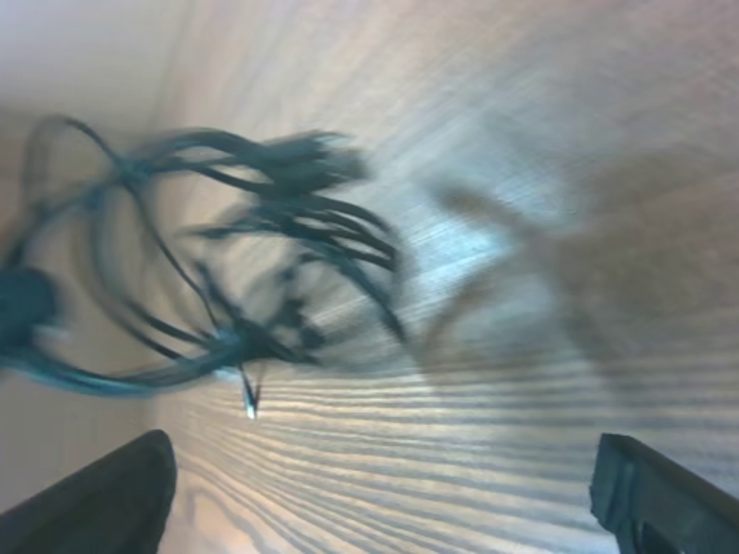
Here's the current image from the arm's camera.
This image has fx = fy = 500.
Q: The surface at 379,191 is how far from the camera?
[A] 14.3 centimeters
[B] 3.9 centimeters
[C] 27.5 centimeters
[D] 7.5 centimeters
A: C
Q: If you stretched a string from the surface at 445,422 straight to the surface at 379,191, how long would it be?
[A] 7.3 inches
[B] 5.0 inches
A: B
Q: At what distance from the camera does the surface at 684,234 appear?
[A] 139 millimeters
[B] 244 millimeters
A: A
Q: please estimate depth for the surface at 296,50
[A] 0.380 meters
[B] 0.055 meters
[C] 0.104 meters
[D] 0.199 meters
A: A
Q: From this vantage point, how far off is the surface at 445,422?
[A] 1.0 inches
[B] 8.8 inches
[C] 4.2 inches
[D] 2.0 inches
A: B
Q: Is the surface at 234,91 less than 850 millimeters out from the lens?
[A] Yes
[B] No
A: A
